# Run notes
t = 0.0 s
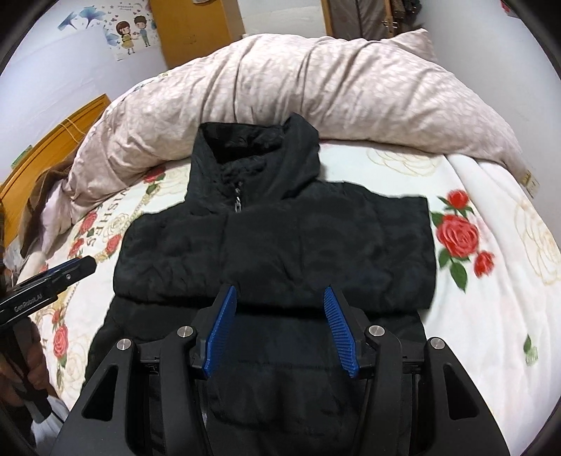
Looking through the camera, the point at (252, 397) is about 17.4 centimeters away.
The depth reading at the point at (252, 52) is 47.5 centimeters.
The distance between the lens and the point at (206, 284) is 22.6 centimeters.
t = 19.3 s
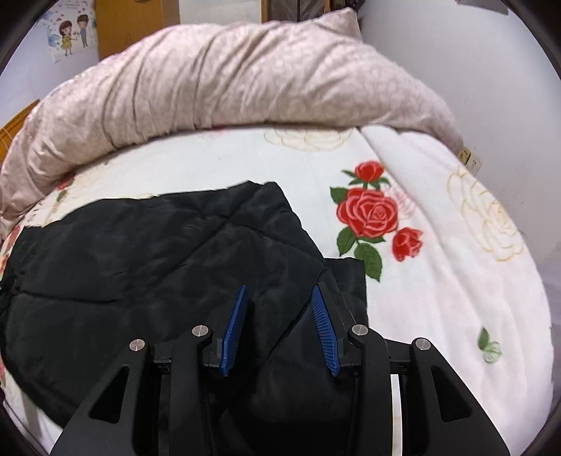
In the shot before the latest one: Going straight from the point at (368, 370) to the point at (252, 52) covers 73.7 centimeters.
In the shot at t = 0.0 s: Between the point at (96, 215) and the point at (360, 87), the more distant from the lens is the point at (96, 215).
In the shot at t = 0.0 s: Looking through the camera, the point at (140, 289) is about 27.1 centimeters away.
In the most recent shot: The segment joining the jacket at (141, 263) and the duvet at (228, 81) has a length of 44.3 centimeters.
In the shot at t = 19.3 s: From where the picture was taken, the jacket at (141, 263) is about 12.9 centimeters away.
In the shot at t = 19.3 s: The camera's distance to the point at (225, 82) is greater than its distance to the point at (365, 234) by 13.5 centimeters.
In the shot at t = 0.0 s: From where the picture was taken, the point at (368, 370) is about 5.7 centimeters away.
